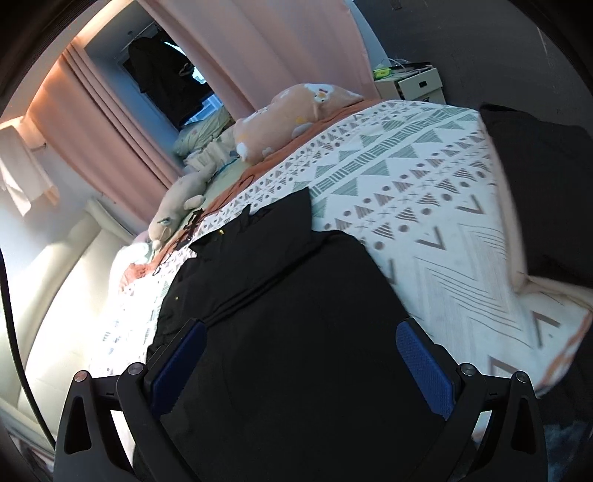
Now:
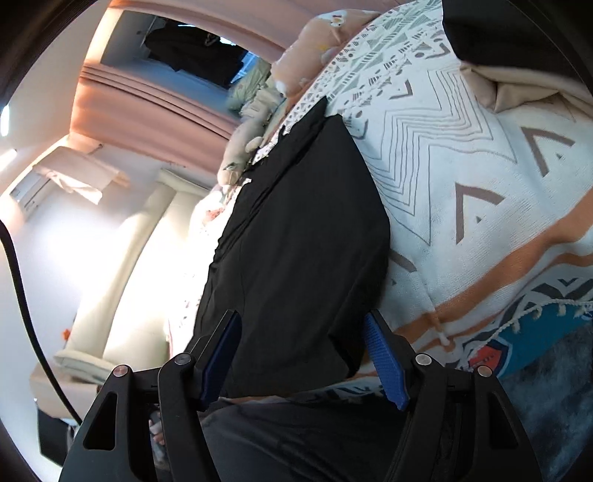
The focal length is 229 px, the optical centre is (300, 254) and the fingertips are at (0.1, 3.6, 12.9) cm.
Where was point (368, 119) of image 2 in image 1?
[394, 259]
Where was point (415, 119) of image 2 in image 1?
[452, 283]
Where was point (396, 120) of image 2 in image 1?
[431, 275]
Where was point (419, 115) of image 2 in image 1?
[455, 279]
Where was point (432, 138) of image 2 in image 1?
[470, 310]
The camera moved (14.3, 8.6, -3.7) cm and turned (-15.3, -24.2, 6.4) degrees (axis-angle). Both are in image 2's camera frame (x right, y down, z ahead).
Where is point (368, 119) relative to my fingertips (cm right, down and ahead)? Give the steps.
Match in image 1: (394, 259)
Lens distortion: noticeable, but triangulation still works here
With the camera's turn undone = (394, 259) rotated by (15.3, 24.2, -6.4) degrees = (546, 164)
Disparity in x = 546 − 368 = 178 px
Pixels from centre = 546 − 300 = 246 px
Depth = (focal length × move right − pixels from centre × move ahead) / disparity = (229 × 14.3 − 246 × (-3.7)) / 178 = (3274.7 − (-910.2)) / 178 = 4184.9 / 178 = 23.5 cm
Right of the camera ≈ 8.4 cm
Down from the camera ≈ -16.5 cm
Offset = (right, down, depth) − fingertips = (8.4, -16.5, 23.5) − (0.1, 3.6, 12.9) = (8.3, -20.1, 10.6) cm
Between the fingers? no
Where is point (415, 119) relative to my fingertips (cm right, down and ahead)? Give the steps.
Match in image 1: (452, 283)
Lens distortion: too large to triangulate
Depth by eye ≈ 16.4 cm
Right of the camera ≈ 10.7 cm
Down from the camera ≈ -12.4 cm
Offset = (right, down, depth) − fingertips = (10.7, -12.4, 16.4) − (0.1, 3.6, 12.9) = (10.6, -16.0, 3.5) cm
Between the fingers? no
